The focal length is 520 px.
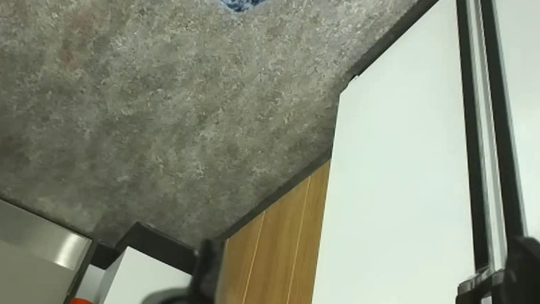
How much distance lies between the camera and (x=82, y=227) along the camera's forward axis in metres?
2.739

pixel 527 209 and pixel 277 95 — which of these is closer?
pixel 527 209

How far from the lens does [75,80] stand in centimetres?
195.6

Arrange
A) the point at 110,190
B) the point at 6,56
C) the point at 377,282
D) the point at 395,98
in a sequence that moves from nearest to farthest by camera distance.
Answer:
the point at 377,282 → the point at 395,98 → the point at 6,56 → the point at 110,190

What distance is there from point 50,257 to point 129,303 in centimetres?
53.3

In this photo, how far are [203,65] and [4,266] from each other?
1.480 metres

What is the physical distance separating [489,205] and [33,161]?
213.3cm

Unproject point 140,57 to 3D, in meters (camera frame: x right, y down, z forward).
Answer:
(-0.452, -0.327, 1.816)

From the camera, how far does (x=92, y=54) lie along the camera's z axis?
1847mm

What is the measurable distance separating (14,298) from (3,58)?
1.124 metres

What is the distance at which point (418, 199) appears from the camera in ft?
3.289

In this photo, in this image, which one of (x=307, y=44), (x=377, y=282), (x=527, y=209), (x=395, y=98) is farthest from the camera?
(x=307, y=44)

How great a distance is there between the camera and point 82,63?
189.0 cm

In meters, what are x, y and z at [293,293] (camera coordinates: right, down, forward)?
(0.077, 0.469, 1.683)

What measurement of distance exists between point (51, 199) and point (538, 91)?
7.689ft

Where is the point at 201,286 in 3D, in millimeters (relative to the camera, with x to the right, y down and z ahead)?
(-17, 33, 125)

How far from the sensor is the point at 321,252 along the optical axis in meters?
1.265

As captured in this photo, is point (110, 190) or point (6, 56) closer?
point (6, 56)

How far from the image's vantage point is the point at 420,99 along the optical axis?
1195 mm

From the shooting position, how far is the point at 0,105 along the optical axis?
7.042ft

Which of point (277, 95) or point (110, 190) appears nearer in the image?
point (277, 95)

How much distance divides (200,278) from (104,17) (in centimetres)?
174.1

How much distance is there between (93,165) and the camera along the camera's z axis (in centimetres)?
233.0
